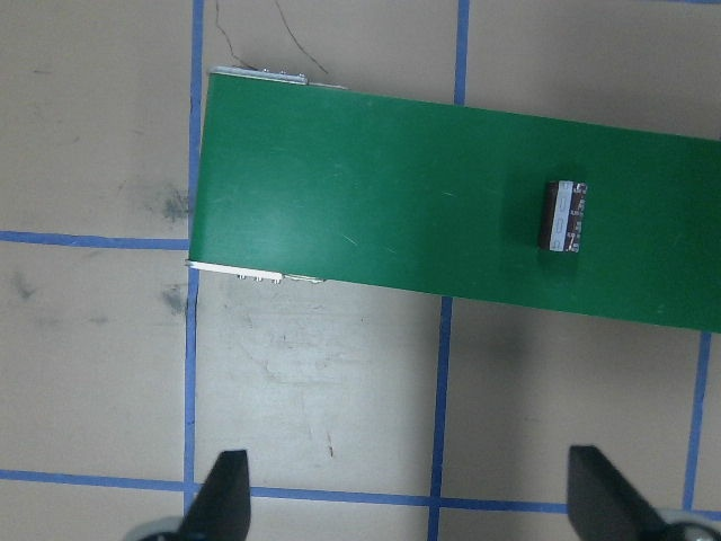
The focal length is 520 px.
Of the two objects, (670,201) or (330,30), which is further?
(330,30)

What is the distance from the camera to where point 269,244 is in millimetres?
421

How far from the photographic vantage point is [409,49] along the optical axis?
0.473 meters

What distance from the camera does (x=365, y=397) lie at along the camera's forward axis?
0.498 meters

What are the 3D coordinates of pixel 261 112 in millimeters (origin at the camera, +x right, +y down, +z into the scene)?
(-82, -125, 415)

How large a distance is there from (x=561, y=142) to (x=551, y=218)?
6.5 cm

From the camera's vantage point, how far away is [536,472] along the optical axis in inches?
19.57

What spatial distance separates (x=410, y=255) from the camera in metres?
0.420

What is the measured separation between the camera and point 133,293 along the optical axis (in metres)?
0.498

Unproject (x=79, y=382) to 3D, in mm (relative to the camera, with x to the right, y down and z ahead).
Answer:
(-278, 110, 506)

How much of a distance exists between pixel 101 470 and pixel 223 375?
6.16 inches

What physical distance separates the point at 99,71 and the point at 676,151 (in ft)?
1.663

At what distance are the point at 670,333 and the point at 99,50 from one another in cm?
59.2

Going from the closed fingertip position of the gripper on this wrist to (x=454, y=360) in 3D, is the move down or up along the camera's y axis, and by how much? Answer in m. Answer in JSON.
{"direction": "down", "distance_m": 0.027}

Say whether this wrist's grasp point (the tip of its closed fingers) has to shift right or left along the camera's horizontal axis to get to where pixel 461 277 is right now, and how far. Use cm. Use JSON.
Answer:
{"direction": "right", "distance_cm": 6.5}

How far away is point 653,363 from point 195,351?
1.420ft

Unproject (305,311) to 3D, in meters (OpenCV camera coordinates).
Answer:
(-0.056, 0.040, 0.494)

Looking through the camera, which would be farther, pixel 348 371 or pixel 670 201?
pixel 348 371

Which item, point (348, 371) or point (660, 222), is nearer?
point (660, 222)

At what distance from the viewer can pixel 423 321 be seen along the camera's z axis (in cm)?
49.0

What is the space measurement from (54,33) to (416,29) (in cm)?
33.6

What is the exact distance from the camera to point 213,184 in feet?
1.375

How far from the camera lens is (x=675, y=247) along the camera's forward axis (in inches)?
16.35

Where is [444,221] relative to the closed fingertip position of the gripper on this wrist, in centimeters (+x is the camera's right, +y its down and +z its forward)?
(5.1, -9.7, 25.7)

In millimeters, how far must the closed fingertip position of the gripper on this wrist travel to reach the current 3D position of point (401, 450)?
359
